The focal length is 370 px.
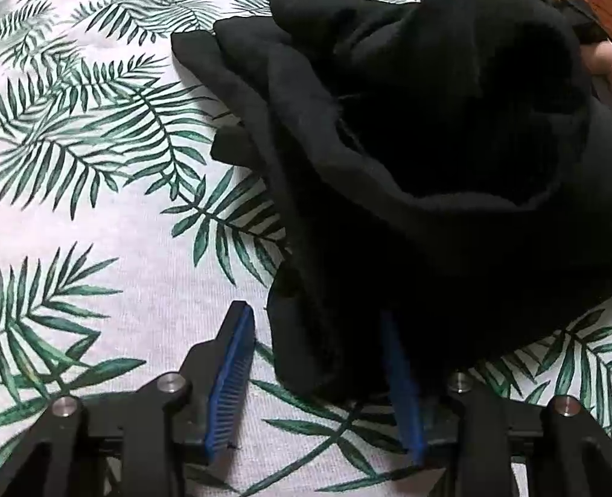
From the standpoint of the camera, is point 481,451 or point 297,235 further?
point 297,235

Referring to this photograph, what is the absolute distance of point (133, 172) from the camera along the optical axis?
17.5 cm

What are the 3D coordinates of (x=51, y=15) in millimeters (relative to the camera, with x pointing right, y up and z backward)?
(-300, 258, -288)

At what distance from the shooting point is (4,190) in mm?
154

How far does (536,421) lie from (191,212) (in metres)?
0.155

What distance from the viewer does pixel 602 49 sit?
180 mm

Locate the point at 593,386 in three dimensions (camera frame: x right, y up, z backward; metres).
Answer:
(0.129, -0.067, -0.123)

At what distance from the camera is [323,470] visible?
0.096 m

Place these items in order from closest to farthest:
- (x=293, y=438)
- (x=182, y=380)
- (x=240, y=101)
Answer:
(x=182, y=380)
(x=293, y=438)
(x=240, y=101)

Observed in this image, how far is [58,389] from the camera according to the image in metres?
0.095

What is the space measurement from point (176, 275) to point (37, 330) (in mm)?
62

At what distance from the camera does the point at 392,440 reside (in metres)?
0.105

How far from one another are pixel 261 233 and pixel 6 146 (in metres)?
0.181

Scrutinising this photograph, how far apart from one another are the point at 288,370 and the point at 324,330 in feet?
0.065

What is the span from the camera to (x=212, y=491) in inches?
3.39

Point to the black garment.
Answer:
(442, 153)

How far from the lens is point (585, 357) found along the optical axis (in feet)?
0.440

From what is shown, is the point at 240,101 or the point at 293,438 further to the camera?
the point at 240,101
